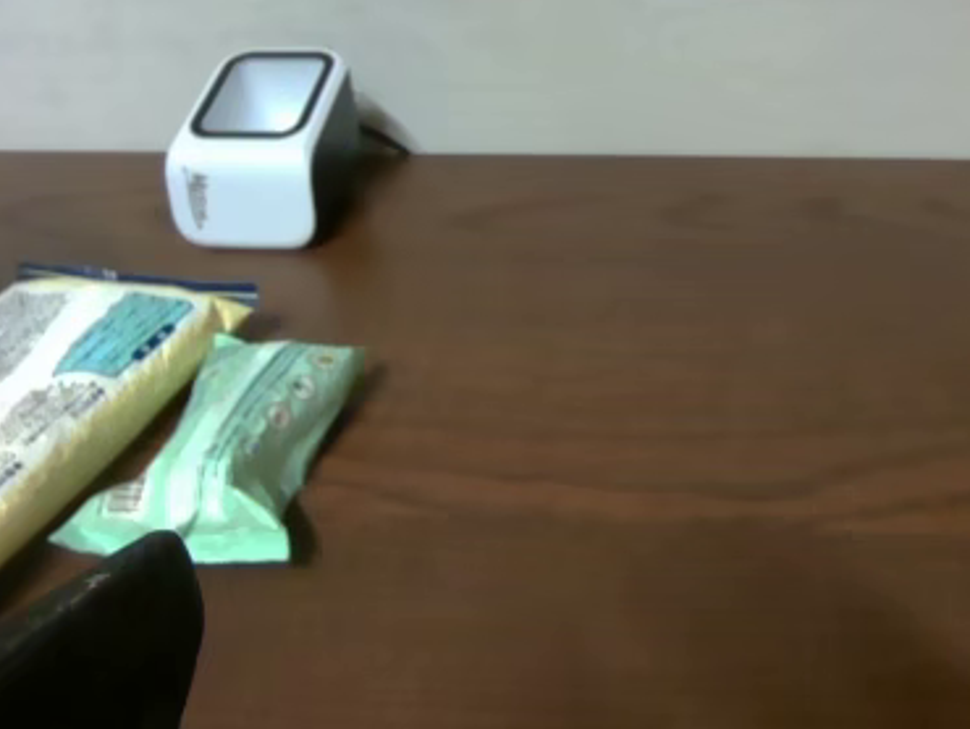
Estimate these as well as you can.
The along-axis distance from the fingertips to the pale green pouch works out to 0.159 meters.
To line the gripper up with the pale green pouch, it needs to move 0.130 meters left.
